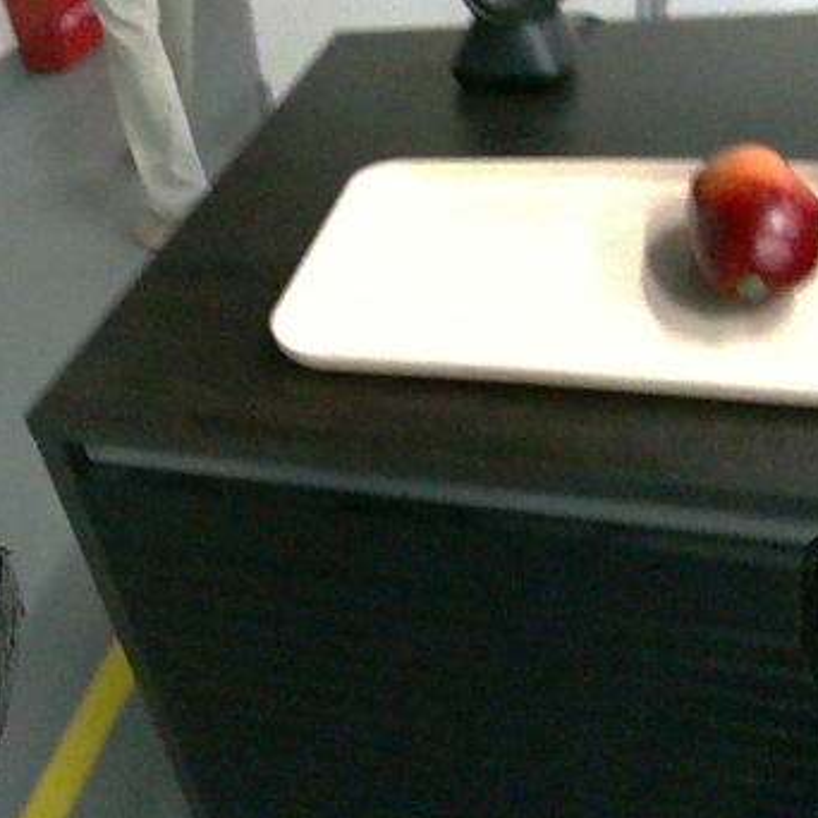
To pick up the mango, how wide is it across?
Approximately 6.2 cm.

